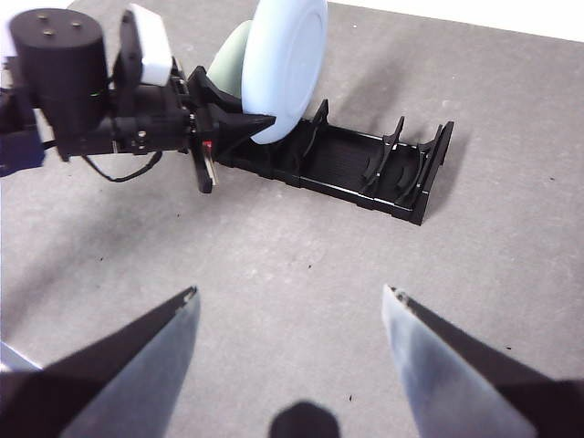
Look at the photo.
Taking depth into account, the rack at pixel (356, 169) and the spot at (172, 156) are 299 mm apart.
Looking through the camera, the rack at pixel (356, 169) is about 601 mm away.
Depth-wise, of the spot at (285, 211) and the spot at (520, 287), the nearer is the spot at (520, 287).
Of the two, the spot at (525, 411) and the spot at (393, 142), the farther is the spot at (393, 142).
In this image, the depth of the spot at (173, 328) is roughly 103 mm.
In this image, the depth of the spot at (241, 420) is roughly 464 mm.
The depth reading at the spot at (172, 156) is 669 mm.
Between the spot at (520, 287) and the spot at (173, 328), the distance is 494 mm.
